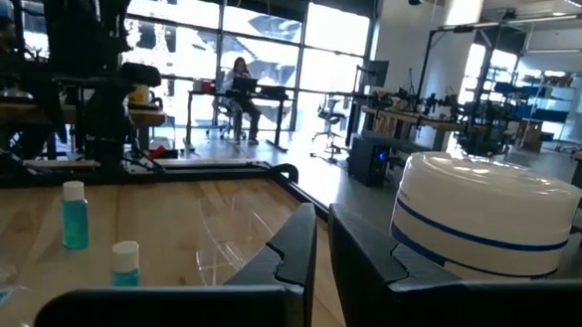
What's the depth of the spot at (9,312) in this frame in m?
0.32
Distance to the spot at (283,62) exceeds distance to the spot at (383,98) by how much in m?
1.03
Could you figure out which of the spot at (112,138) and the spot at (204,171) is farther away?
spot at (204,171)
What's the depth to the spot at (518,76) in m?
5.02
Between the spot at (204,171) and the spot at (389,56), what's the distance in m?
5.15
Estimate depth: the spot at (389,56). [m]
5.25
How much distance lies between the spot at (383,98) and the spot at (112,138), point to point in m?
3.78
